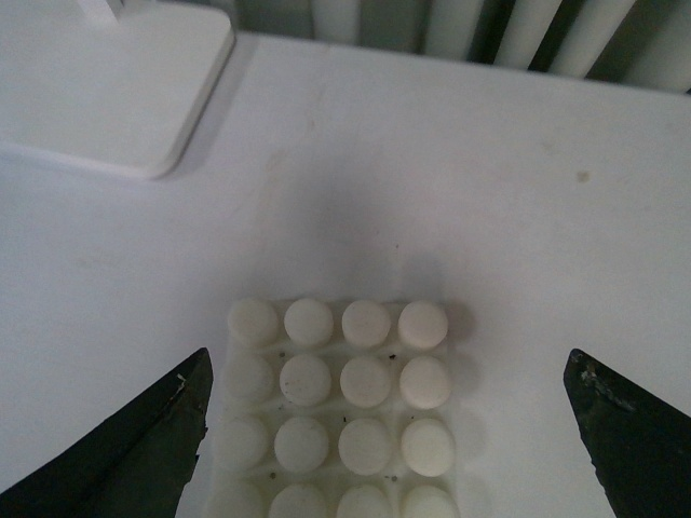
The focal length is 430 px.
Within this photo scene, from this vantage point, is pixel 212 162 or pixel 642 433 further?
pixel 212 162

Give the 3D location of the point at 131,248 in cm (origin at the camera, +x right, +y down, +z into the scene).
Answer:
(-13.6, -1.0, 27.1)

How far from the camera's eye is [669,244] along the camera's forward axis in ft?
0.877

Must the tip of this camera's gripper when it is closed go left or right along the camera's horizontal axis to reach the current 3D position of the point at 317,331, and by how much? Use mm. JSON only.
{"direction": "left", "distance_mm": 22}

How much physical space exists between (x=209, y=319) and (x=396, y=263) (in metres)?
0.116

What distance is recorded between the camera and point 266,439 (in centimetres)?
20.5

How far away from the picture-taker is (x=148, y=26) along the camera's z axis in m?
0.330

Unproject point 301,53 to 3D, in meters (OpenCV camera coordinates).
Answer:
(-0.035, -0.167, 0.339)

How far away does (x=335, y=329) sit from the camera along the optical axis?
0.232 m

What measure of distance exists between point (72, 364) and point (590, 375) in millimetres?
259

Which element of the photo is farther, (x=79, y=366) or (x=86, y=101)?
(x=86, y=101)

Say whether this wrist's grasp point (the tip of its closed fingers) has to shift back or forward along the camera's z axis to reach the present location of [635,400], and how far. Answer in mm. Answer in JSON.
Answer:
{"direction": "back", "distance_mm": 20}

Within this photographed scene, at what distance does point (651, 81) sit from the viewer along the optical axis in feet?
1.109

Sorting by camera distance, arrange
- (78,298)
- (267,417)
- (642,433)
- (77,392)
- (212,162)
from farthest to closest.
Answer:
(212,162) > (78,298) > (77,392) > (267,417) > (642,433)

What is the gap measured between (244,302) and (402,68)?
0.221m

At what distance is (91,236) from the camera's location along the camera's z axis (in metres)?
0.275

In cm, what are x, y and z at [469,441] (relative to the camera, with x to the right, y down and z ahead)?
(6.4, 9.2, 22.2)

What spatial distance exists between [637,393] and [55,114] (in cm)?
35.8

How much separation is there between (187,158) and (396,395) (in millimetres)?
213

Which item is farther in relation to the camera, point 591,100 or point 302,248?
point 591,100

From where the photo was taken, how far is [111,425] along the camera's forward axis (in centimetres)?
7.2

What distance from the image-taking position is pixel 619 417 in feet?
0.270

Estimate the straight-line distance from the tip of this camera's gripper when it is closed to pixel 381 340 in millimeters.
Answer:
123

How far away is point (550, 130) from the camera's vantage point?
1.001 ft

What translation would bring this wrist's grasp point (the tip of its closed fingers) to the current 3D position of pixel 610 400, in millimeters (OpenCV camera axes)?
(44, 5, -16)

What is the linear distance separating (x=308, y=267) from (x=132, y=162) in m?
0.135

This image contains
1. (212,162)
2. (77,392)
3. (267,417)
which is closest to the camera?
(267,417)
